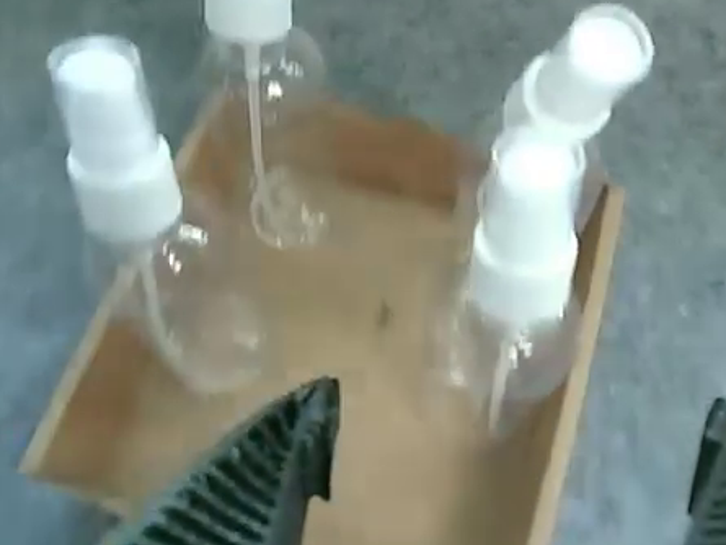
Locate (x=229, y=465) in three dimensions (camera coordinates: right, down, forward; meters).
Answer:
(-0.018, 0.026, 0.103)

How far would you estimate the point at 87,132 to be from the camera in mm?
160

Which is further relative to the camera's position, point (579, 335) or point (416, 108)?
point (416, 108)

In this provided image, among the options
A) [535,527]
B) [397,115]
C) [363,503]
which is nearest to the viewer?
[535,527]

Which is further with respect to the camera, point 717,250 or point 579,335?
point 717,250

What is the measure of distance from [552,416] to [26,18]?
0.290 metres

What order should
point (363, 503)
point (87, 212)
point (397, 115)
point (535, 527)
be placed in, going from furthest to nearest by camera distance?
1. point (397, 115)
2. point (363, 503)
3. point (535, 527)
4. point (87, 212)

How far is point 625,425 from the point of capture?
260 millimetres

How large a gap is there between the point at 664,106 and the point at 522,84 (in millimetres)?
178

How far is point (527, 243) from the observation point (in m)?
0.158

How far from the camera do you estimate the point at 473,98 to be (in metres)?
0.318

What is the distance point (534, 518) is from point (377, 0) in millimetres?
240

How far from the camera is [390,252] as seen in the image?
29.0 cm

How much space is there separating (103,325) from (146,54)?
149 millimetres

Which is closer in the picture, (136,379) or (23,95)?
(136,379)

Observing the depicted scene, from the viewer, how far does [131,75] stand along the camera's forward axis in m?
0.156

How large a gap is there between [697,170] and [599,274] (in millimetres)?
95

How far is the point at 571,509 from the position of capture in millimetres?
250

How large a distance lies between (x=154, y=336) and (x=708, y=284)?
20.6 cm

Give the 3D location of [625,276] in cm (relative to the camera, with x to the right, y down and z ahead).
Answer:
(10.3, 0.2, 28.3)

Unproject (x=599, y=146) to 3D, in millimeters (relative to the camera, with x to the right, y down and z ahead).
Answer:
(101, -54, 308)

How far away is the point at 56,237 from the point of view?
0.300 metres

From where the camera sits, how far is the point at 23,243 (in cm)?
30.0
